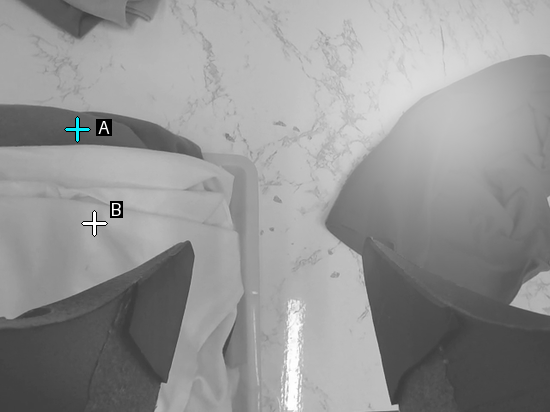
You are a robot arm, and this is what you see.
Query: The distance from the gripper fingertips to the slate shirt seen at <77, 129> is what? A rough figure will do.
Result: roughly 192 mm
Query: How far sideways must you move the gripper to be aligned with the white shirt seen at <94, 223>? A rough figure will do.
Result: 121 mm left
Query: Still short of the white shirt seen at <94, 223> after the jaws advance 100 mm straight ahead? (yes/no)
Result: no
